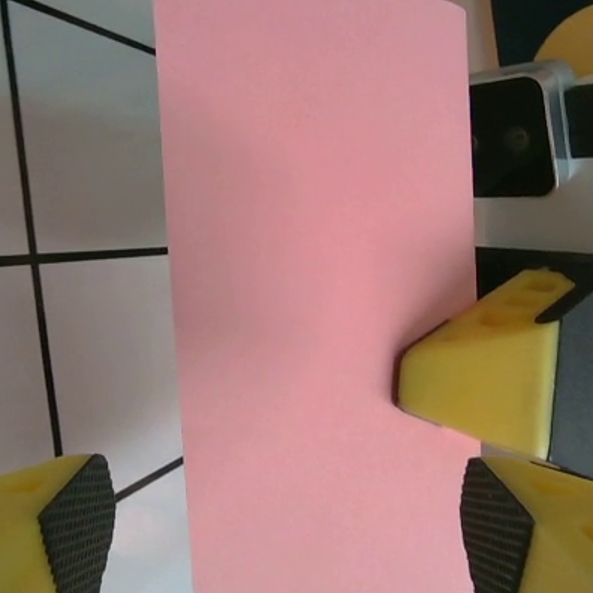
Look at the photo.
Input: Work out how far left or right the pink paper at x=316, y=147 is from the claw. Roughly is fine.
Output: 7 mm right
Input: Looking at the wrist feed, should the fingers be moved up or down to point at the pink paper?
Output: Up
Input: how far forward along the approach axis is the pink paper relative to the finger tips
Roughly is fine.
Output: 60 mm
